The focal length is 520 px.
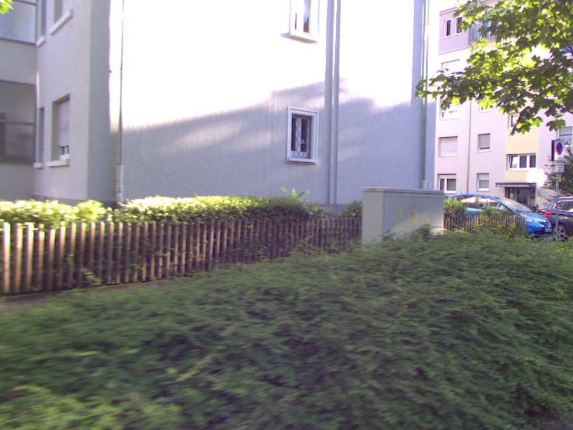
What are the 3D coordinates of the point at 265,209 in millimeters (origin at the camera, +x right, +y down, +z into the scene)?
(-333, -84, 8559)

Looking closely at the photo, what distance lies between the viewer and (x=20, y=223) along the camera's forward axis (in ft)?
21.5

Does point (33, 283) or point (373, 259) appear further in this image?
point (33, 283)

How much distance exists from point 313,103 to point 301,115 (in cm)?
43

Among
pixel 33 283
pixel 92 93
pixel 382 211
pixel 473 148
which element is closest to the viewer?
pixel 382 211

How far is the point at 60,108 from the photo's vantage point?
12.7 meters

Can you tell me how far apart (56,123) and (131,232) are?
6983 mm

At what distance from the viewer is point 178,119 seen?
11249 mm

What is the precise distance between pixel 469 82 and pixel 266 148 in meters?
5.68

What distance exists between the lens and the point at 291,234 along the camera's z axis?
29.0ft

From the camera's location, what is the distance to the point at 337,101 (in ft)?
45.7

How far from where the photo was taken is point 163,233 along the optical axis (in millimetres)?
7392

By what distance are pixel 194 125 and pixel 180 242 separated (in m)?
4.41

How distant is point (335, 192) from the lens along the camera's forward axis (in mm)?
14056

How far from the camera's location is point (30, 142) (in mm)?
14059

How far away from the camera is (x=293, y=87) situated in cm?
1310

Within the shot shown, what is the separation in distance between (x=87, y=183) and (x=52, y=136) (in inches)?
129

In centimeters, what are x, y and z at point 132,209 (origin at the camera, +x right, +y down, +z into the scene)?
(-215, -8, 737)

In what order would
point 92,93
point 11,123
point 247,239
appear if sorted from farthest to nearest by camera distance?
point 11,123 → point 92,93 → point 247,239

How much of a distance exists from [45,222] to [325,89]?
8834 mm

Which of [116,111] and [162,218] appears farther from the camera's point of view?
[116,111]

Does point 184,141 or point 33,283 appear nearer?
point 33,283

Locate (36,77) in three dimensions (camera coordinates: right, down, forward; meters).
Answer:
(-6.70, -3.53, 14.05)
